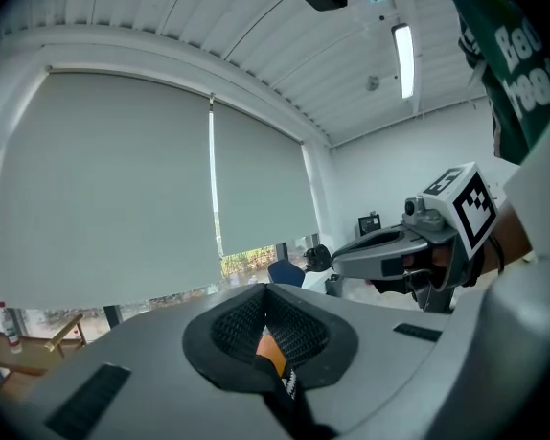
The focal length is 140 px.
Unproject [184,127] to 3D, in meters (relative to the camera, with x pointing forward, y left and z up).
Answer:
(1.063, 0.848, 0.879)

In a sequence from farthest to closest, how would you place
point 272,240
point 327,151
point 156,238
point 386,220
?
point 327,151 > point 386,220 > point 272,240 > point 156,238

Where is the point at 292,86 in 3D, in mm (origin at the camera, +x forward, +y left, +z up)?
(1713, -311, 2022)

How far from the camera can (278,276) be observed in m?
1.263

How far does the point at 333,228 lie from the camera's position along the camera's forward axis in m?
2.664

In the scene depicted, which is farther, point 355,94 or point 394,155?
point 394,155

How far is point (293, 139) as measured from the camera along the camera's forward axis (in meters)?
2.588

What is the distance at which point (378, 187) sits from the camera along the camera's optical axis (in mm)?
2914

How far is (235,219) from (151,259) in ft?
2.599

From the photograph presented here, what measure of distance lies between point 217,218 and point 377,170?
3505mm

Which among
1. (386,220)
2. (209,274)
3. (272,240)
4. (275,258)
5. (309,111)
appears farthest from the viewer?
(386,220)

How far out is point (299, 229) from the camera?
2.174 metres

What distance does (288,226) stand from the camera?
78.18 inches

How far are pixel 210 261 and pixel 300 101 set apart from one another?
2746 mm

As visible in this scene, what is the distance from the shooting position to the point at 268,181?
1.825 m

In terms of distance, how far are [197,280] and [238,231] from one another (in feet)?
1.869

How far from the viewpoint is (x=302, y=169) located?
2608 millimetres

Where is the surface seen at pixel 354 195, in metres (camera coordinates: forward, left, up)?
(3.297, -1.930, 0.586)

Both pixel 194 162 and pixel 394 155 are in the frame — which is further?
pixel 394 155

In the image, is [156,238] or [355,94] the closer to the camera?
[156,238]

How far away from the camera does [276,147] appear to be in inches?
82.55

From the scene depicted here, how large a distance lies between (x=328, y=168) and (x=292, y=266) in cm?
252.4

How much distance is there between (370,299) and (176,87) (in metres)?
3.625
